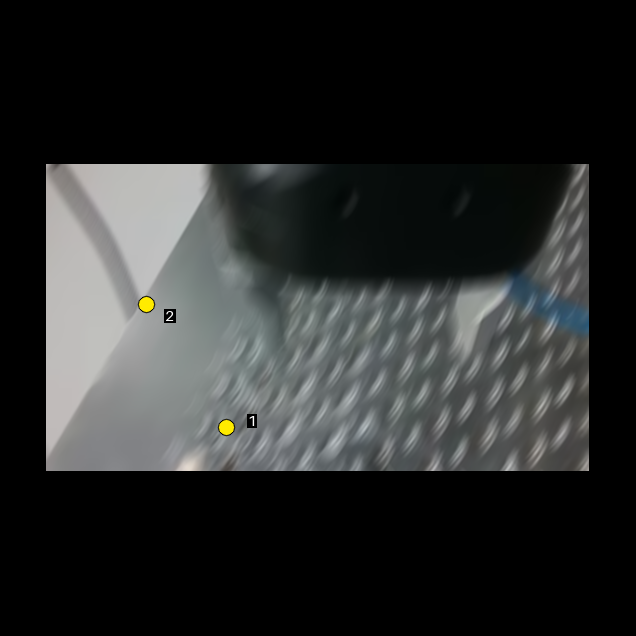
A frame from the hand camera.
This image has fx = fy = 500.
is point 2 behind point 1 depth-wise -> yes
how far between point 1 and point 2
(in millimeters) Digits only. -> 79
